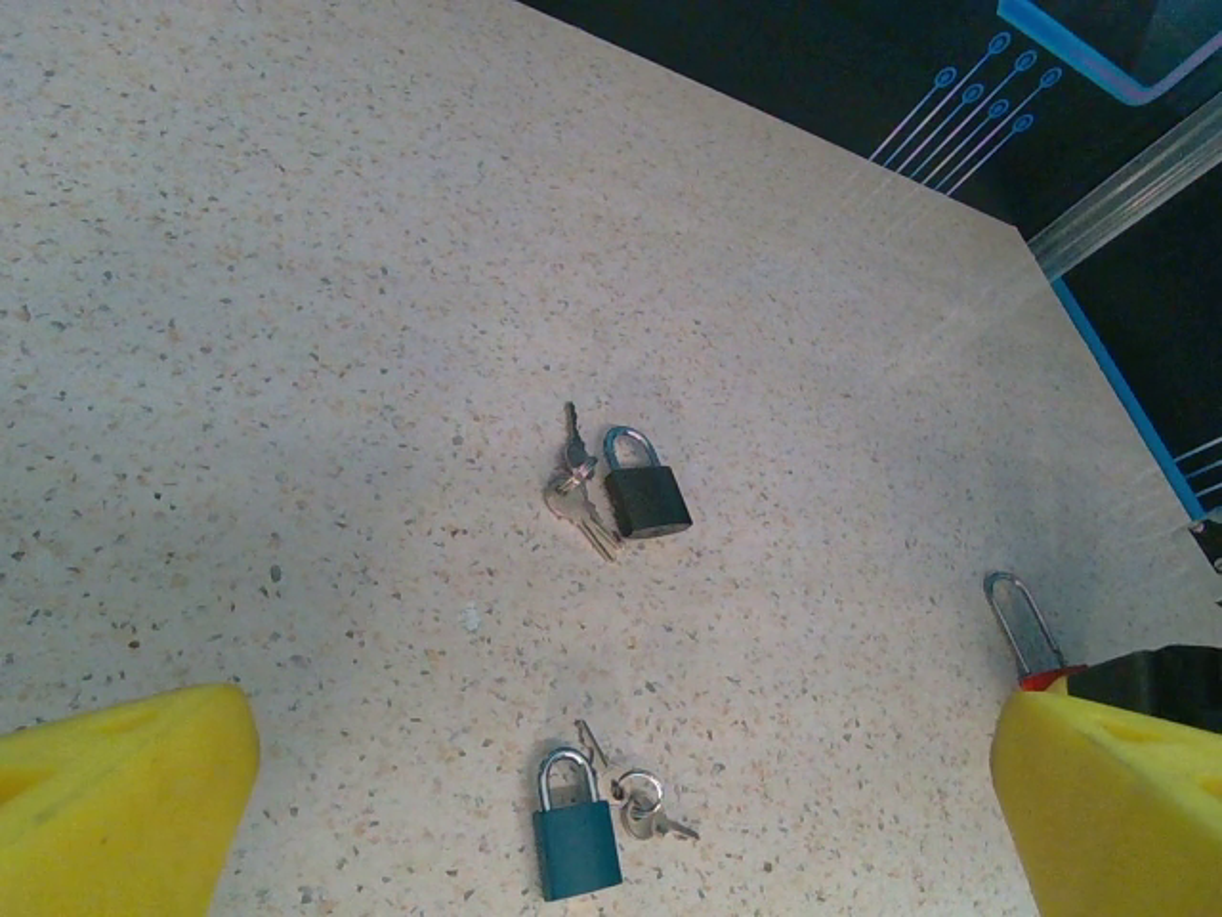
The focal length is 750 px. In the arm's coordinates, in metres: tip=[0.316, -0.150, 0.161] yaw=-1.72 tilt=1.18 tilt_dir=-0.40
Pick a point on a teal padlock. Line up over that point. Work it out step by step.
Teal padlock: at (571, 824)
Where the gripper would land: (335, 871)
Error right in the picture ≈ 0.064 m
Error up in the picture ≈ 0.017 m
Picture right, in the arm's axes = (cos(yaw), sin(yaw)) = (cos(-1.72), sin(-1.72)) = (-0.149, -0.989)
Picture up, in the arm's axes = (-sin(yaw), cos(yaw)) = (0.989, -0.149)
Move = error right * picture right + error up * picture up = 0.064 * (-0.149, -0.989) + 0.017 * (0.989, -0.149) = (0.007, -0.066) m
New position = tip + move = (0.316, -0.150) + (0.007, -0.066) = (0.323, -0.216) m
Length of the move = sqrt(0.007^2 + (-0.066)^2) = 0.066 m
Lined up before moving (within 0.02 m)? 0.066 >= 0.02, so no
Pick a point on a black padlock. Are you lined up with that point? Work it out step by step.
Black padlock: at (646, 493)
Where the gripper would land: (335, 871)
Error right in the picture ≈ 0.091 m
Error up in the picture ≈ 0.144 m
Picture right, in the arm's axes = (cos(yaw), sin(yaw)) = (cos(-1.72), sin(-1.72)) = (-0.149, -0.989)
Picture up, in the arm's axes = (-sin(yaw), cos(yaw)) = (0.989, -0.149)
Move = error right * picture right + error up * picture up = 0.091 * (-0.149, -0.989) + 0.144 * (0.989, -0.149) = (0.129, -0.111) m
New position = tip + move = (0.316, -0.150) + (0.129, -0.111) = (0.445, -0.261) m
Length of the move = sqrt(0.129^2 + (-0.111)^2) = 0.170 m
Lined up (within 0.02 m)? 0.170 >= 0.02, so no
